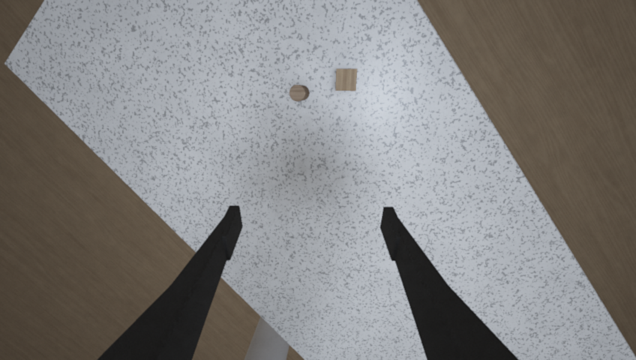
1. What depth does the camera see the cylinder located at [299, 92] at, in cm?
32.0 cm.
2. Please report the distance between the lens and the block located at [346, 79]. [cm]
32.5 cm.
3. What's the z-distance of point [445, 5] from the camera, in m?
1.006 m.
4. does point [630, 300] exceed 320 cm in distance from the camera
No.
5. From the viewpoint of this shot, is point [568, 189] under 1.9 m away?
Yes.
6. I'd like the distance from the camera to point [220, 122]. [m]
0.387 m.
